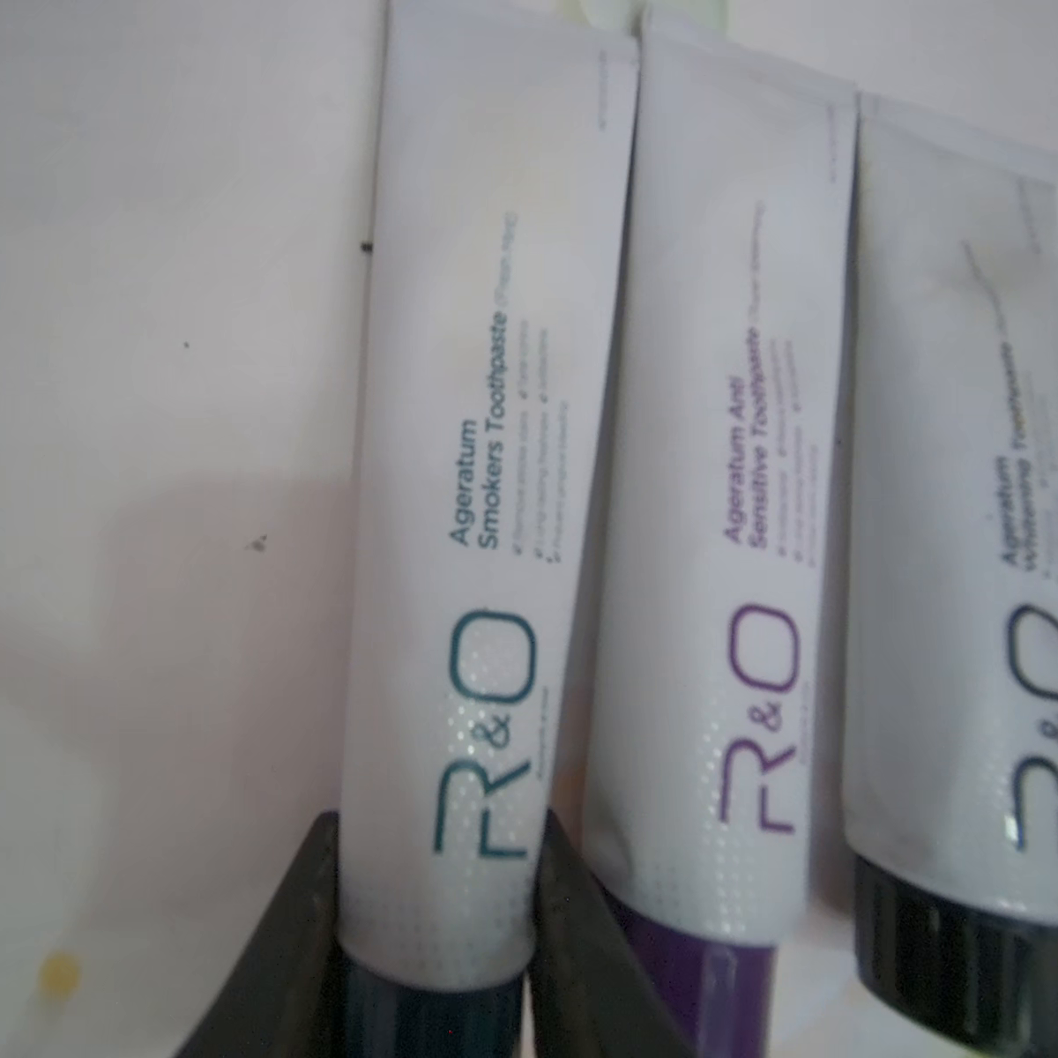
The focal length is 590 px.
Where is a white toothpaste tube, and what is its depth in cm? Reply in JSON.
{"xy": [696, 839], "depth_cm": 8.4}
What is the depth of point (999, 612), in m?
0.09
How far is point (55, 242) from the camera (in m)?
0.10
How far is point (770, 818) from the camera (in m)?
0.09
